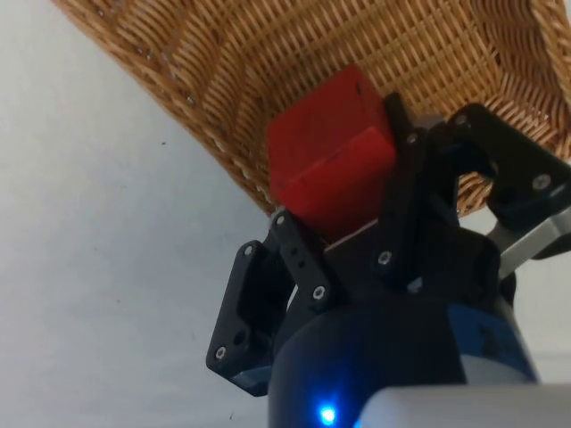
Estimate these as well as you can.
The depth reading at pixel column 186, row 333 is 0.530 metres.
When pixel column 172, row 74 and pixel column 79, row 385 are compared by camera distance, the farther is pixel column 79, row 385.
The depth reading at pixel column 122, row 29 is 0.255 metres.
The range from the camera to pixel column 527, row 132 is 0.337 metres.
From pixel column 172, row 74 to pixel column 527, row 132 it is 0.216 metres.
